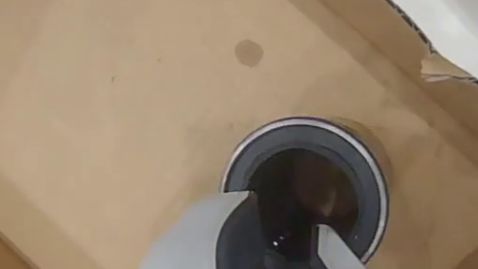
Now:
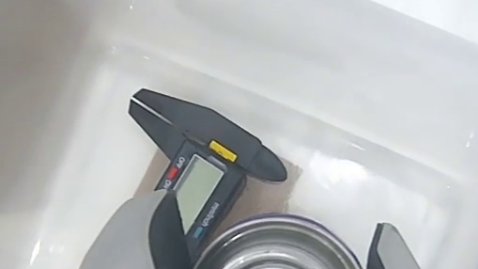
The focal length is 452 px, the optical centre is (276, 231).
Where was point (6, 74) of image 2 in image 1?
out of view
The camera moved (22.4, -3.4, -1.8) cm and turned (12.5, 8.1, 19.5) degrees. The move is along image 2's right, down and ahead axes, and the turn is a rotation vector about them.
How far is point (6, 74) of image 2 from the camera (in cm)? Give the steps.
Match in image 1: out of view, so can't triangulate
Depth ≈ 15.4 cm
